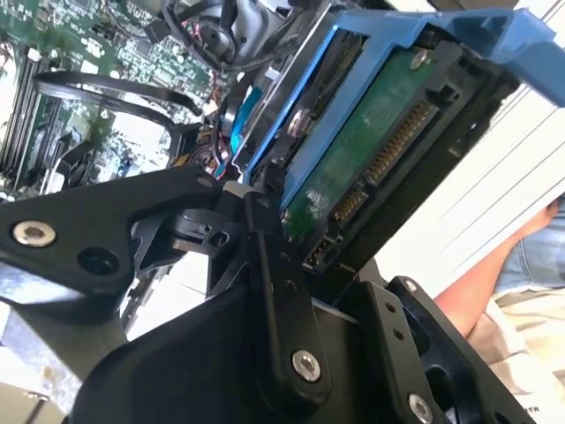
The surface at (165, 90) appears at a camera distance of 21.6 cm.
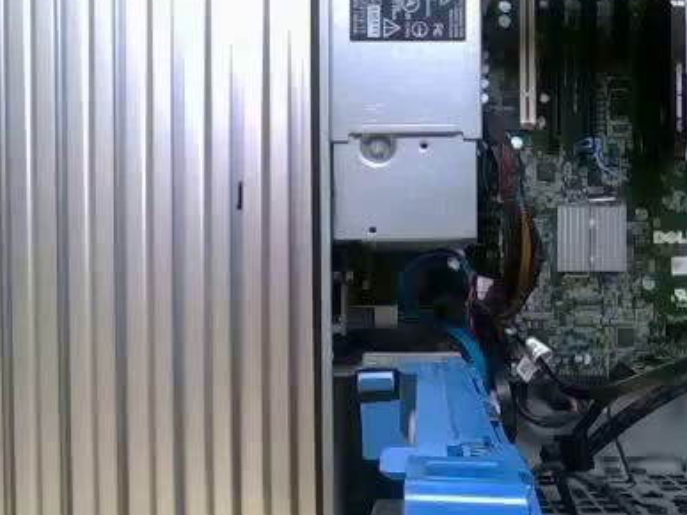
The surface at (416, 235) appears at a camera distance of 30.5 cm.
